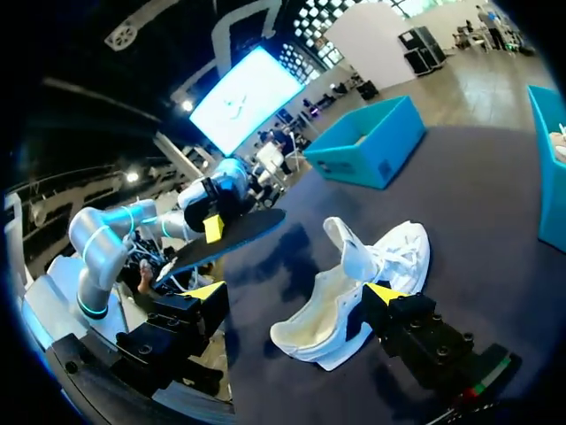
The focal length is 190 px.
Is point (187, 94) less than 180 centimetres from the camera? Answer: no
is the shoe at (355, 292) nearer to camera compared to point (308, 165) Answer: yes
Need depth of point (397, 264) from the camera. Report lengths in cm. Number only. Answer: 21.6
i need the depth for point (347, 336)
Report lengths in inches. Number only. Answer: 8.2
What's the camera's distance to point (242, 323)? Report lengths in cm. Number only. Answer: 47.1
